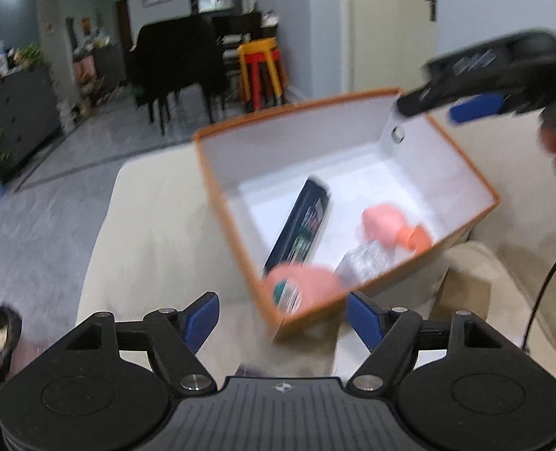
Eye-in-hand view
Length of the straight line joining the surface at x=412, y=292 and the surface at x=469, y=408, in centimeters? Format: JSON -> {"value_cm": 30.0}
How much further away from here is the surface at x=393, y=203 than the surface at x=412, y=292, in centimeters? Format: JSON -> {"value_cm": 6.9}
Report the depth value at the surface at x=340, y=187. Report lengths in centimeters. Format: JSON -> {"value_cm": 39.3}
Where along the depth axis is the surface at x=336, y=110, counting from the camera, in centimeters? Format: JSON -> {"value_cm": 34.1}
